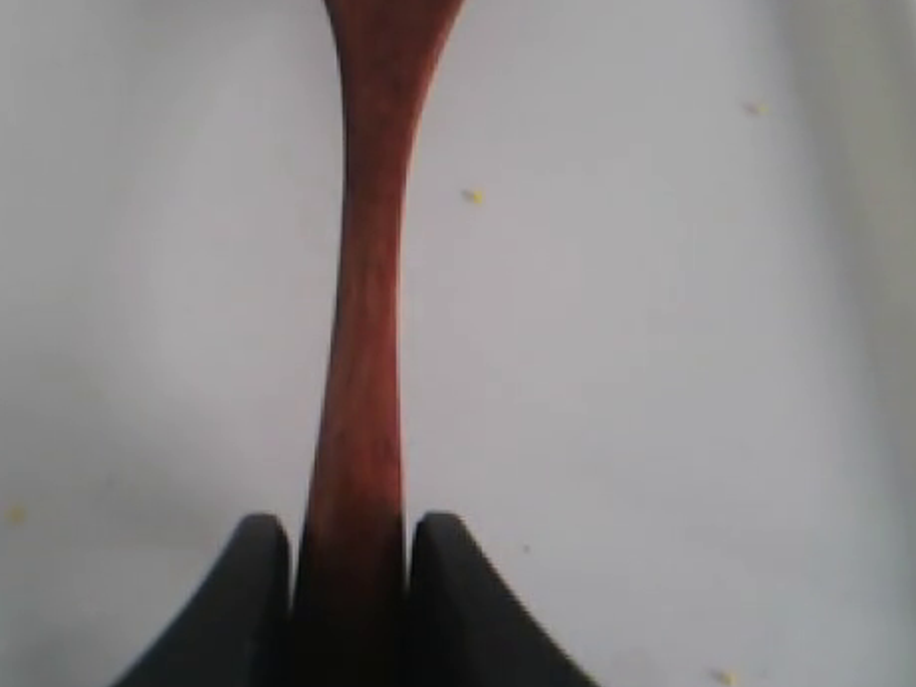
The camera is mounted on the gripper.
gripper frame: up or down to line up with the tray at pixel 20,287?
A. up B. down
A
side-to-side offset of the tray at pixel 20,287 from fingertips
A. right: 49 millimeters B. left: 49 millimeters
B
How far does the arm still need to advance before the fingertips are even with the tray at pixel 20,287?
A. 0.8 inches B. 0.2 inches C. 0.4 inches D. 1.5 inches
D
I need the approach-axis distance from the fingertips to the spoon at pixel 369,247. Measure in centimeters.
1.7 centimeters
